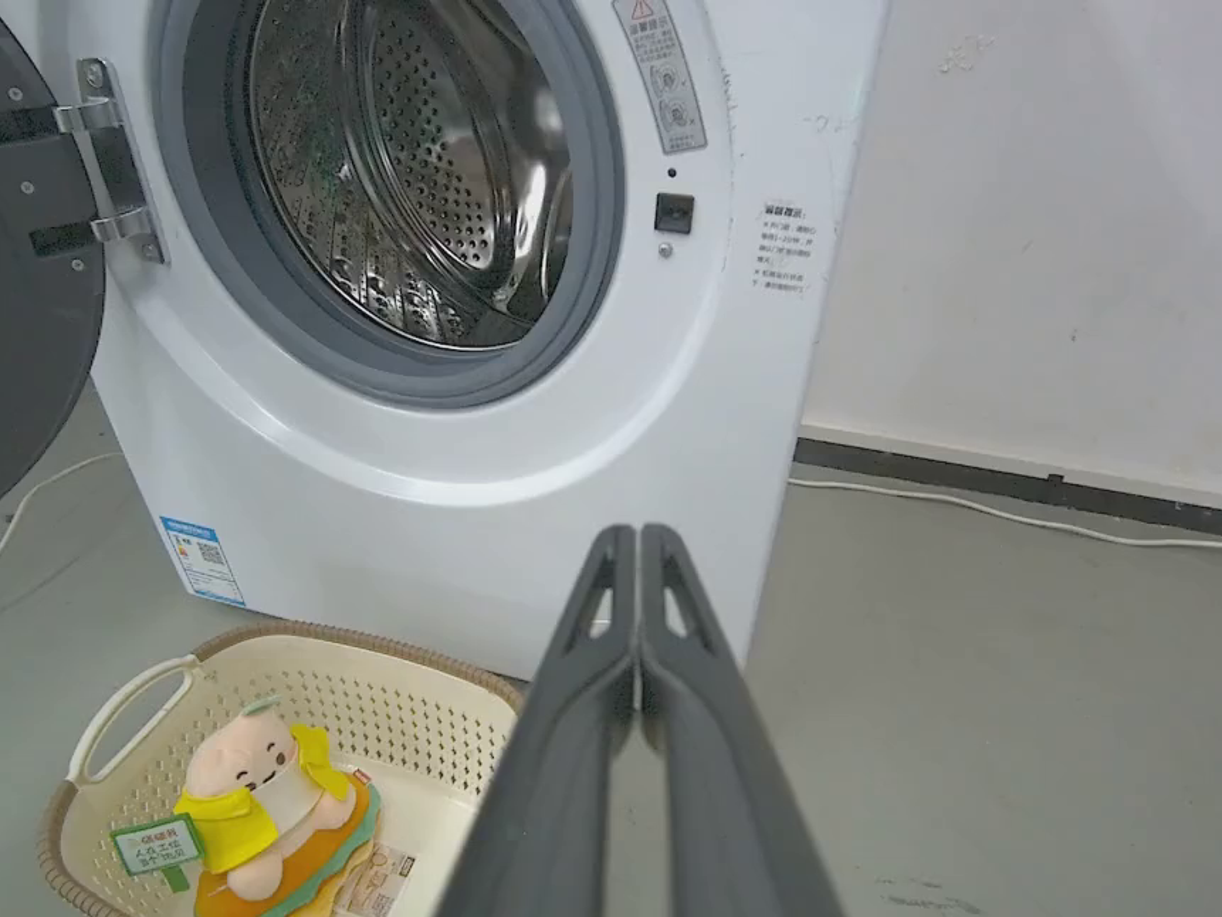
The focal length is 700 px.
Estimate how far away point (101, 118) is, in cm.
46.4
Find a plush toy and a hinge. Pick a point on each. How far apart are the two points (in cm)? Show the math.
Plush toy: pixel (280, 811), depth ≈ 47.9 cm
Hinge: pixel (91, 118), depth ≈ 46.0 cm
Gap across the image ≈ 49.2 cm
Depth gap = 47.9 - 46.0 = 1.9 cm
Total distance = √(gap across the image² + depth gap²) = √(49.2² + 1.9²) = 49.2 cm
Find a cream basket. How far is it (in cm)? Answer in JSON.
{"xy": [413, 711], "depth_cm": 58.2}
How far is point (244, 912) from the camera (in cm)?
47.4
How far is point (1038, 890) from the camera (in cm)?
57.0
